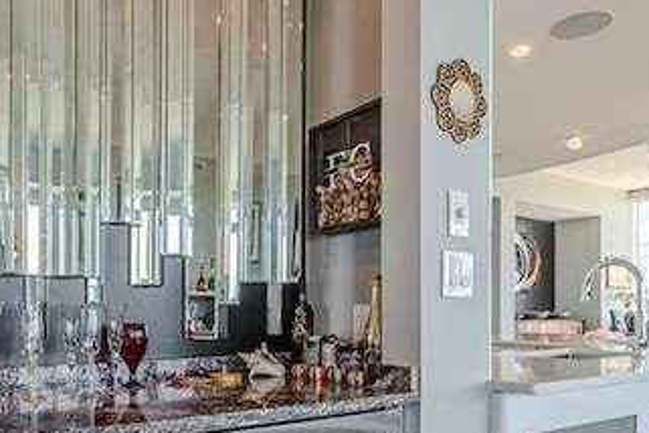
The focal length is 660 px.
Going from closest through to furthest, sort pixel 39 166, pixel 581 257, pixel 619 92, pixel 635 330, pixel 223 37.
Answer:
pixel 39 166 → pixel 223 37 → pixel 635 330 → pixel 619 92 → pixel 581 257

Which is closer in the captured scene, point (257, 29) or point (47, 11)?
point (47, 11)

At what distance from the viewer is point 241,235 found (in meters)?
2.31

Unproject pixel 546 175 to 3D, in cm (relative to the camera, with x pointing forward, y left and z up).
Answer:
(970, -299, 52)

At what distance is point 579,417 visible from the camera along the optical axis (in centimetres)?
220

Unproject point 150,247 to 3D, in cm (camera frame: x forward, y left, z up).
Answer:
(208, 56, -10)

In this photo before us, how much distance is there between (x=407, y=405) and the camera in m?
1.85

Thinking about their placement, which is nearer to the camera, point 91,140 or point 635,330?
point 91,140

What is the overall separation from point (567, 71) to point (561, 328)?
18.1 ft

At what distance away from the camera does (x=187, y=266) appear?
222 cm

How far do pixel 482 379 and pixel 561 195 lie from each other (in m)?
8.28

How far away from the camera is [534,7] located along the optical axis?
11.6 ft

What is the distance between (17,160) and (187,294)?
27.7 inches

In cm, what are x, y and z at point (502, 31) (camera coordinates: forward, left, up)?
(380, -92, 96)

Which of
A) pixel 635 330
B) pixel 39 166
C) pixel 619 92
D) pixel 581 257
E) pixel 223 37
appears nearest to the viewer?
pixel 39 166

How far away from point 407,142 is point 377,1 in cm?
64

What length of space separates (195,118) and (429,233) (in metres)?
0.88

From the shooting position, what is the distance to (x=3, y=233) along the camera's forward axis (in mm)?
1766

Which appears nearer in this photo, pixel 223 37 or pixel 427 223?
pixel 427 223

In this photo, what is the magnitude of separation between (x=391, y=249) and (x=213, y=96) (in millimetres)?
839

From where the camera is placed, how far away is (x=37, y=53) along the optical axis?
74.2 inches

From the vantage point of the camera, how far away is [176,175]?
216cm

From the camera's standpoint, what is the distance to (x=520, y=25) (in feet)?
12.3
